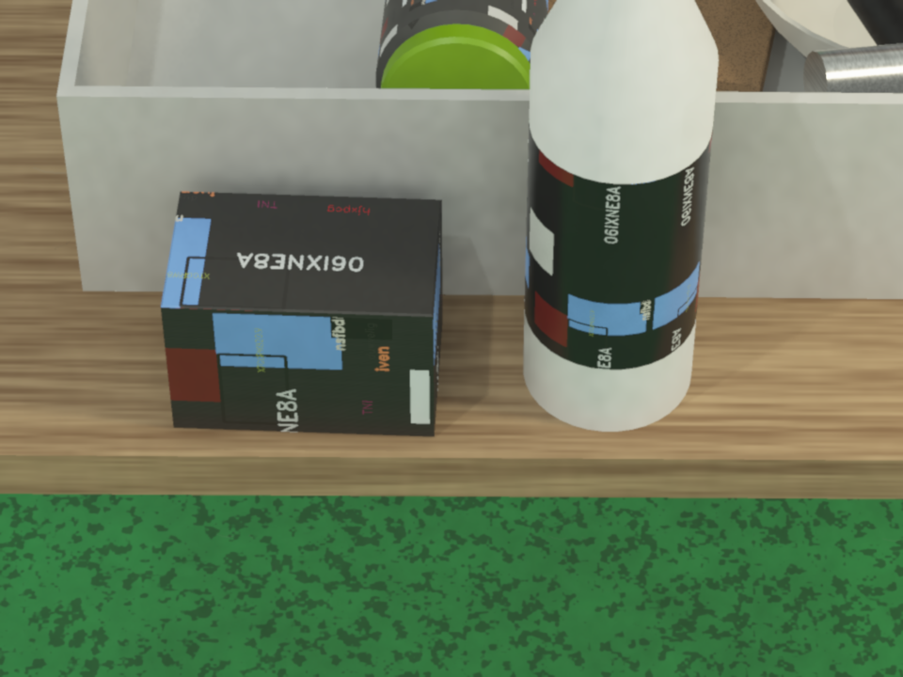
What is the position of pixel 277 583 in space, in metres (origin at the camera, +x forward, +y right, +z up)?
(2.315, -0.142, -0.199)

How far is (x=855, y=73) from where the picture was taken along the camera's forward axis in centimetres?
126.9

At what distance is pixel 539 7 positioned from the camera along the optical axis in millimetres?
1324

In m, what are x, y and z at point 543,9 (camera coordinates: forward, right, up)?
(1.332, 0.043, 0.153)

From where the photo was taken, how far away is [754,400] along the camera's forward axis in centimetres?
127.6

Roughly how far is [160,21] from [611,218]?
0.374 metres

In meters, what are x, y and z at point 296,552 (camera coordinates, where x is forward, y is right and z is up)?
(2.337, -0.127, -0.175)

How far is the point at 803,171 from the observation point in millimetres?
1263

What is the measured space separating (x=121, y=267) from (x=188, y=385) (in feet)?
0.312

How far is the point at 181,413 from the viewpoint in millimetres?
1257

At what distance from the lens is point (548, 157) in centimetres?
116.5

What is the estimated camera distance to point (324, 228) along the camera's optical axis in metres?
1.241

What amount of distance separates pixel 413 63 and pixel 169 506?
1.149m

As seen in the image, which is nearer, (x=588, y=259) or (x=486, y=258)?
(x=588, y=259)

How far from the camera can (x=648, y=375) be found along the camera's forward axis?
4.074 ft

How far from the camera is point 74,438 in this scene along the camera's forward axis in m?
1.261

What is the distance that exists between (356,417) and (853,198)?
0.797ft

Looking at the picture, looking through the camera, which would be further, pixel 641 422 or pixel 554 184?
pixel 641 422

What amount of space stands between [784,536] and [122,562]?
0.543 meters

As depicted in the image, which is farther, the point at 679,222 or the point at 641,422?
the point at 641,422

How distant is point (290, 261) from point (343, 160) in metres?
0.062
